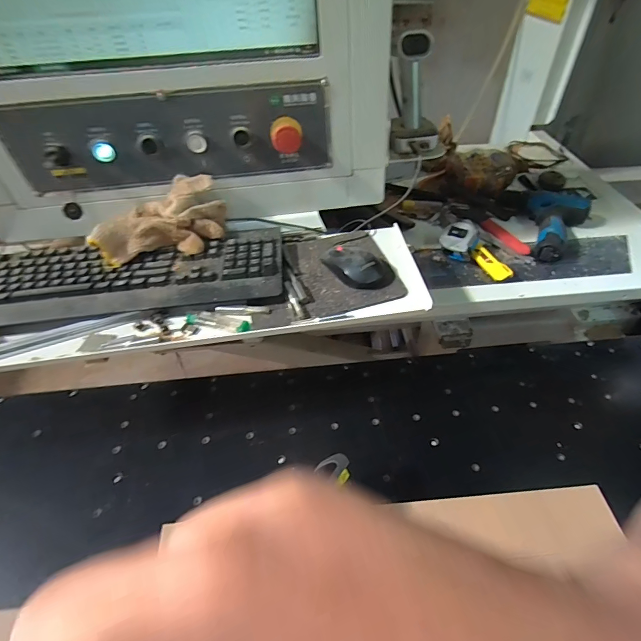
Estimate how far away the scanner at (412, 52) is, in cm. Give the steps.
Endpoints: (414, 29), (413, 153)
Actual size ≈ 20.7 cm
Size in pixels = √((414 - 413)² + (153 - 29)²) = 124 px
Focal length ≈ 380 px
Depth = focal length × actual size / size in pixels = 380 × 20.7 / 124 = 63.4 cm
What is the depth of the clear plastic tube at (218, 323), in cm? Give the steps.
Endpoints: (186, 318), (251, 325)
Actual size ≈ 8.7 cm
Size in pixels = √((251 - 186)² + (325 - 318)²) = 65 px
Depth = focal length × actual size / size in pixels = 380 × 8.7 / 65 = 50.9 cm
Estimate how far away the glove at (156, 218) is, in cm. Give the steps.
Endpoints: (108, 267), (218, 199)
Actual size ≈ 19.4 cm
Size in pixels = √((218 - 108)² + (267 - 199)²) = 129 px
Depth = focal length × actual size / size in pixels = 380 × 19.4 / 129 = 57.1 cm
